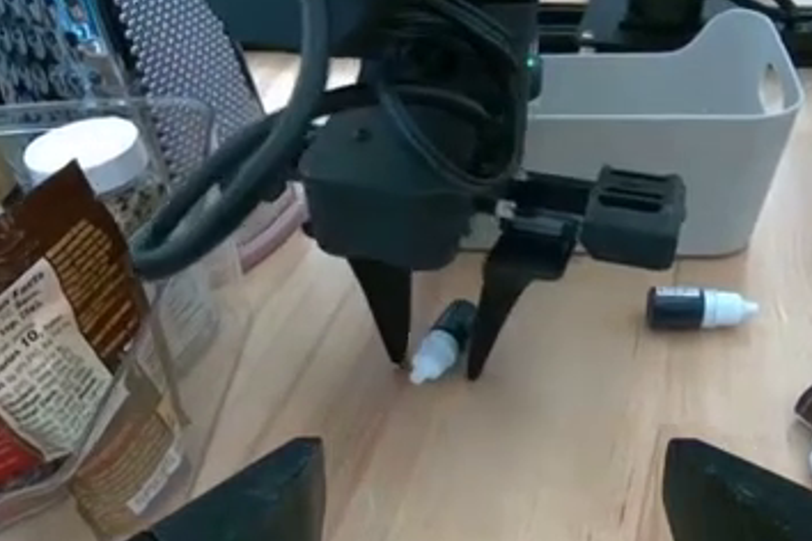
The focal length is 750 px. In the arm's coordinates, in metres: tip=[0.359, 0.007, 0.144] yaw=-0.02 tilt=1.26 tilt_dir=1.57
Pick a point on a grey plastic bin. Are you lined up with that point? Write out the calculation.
Grey plastic bin: at (668, 122)
Spot straight below the gripper: below the picture
Gap right in the picture ≈ 0.084 m
Gap up in the picture ≈ 0.228 m
Picture right, in the arm's axes = (cos(yaw), sin(yaw)) = (cos(-0.02), sin(-0.02)) = (1.000, -0.020)
Picture up, in the arm's axes = (-sin(yaw), cos(yaw)) = (0.020, 1.000)
Move = gap right × picture right + gap up × picture up = 0.084 × (1.000, -0.020) + 0.228 × (0.020, 1.000) = (0.089, 0.226) m
New position = tip + move = (0.359, 0.007) + (0.089, 0.226) = (0.448, 0.233) m
Distance to move = √(0.089² + 0.226²) = 0.243 m
Lined up (within 0.02 m)? 0.243 ≥ 0.02, so no
